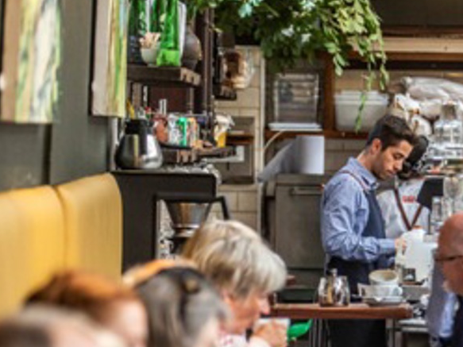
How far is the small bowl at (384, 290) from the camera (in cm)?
926.6
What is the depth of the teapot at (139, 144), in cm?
810.2
